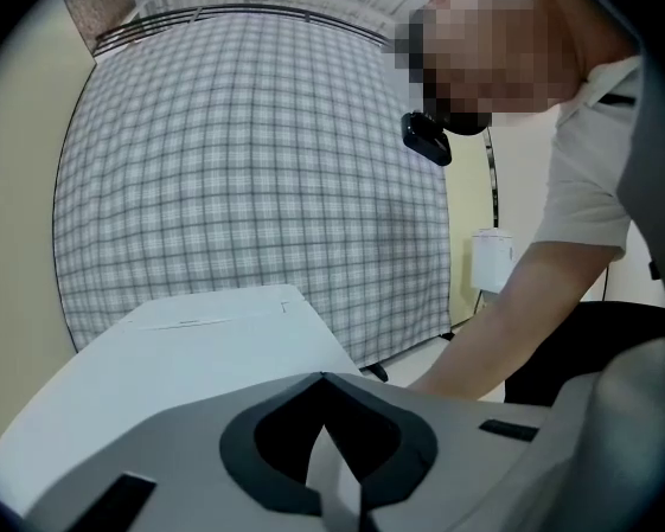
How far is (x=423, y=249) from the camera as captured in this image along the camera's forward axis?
0.77 m

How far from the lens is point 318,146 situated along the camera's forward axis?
54.1 centimetres

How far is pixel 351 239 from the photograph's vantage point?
633mm

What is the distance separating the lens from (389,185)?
66.7cm

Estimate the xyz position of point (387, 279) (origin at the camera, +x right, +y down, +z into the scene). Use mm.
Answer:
(222, 52, 709)

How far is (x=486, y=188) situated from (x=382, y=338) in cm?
128.8

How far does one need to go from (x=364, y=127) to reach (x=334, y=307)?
699mm

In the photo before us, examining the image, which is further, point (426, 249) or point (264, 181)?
point (426, 249)

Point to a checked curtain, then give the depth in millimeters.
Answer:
[257,168], 478 millimeters

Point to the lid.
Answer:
[186,346]

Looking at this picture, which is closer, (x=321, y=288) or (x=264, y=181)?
(x=264, y=181)

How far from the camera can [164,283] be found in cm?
42.0

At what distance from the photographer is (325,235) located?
594mm

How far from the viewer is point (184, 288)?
0.44 m

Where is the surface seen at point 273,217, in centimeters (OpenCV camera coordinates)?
(-17.9, -14.9, 52.0)

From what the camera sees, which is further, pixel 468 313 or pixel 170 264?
pixel 468 313

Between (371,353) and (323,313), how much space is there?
31.3cm

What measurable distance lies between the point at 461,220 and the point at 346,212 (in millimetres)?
757

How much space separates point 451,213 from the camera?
2.797ft
